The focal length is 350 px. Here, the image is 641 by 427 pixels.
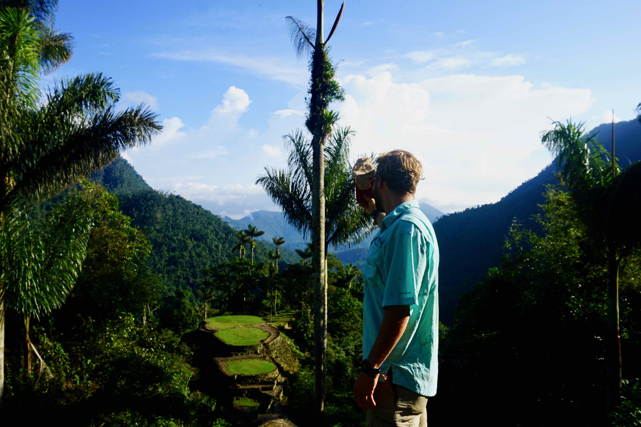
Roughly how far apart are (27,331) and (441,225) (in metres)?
66.0

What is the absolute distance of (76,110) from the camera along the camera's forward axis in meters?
6.73

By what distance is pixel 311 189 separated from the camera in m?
9.76

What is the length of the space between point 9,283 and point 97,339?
11.3ft

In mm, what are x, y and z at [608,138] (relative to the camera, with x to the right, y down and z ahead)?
(51051, -13329, 62501)

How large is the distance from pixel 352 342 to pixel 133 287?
33.6ft

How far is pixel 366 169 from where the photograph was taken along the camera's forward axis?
7.87 ft

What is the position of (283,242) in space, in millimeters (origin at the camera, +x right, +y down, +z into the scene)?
(-4597, 3665, 44429)

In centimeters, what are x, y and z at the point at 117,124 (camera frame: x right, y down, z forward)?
(-394, -173, 685)

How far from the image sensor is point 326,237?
9.75 m

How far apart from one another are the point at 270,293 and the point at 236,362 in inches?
724

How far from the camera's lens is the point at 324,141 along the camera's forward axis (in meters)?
8.92

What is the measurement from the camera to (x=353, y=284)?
36.6m

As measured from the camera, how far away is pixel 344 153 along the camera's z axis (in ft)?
31.5

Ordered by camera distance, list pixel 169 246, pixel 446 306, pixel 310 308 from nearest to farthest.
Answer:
pixel 310 308
pixel 446 306
pixel 169 246

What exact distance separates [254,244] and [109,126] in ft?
152

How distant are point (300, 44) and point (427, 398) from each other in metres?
9.25

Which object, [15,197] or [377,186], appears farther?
[15,197]

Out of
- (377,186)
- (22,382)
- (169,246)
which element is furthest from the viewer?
(169,246)

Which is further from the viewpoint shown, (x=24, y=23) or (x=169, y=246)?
(x=169, y=246)

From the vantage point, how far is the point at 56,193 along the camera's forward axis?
684 cm

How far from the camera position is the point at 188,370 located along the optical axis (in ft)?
35.4

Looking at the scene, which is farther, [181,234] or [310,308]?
[181,234]
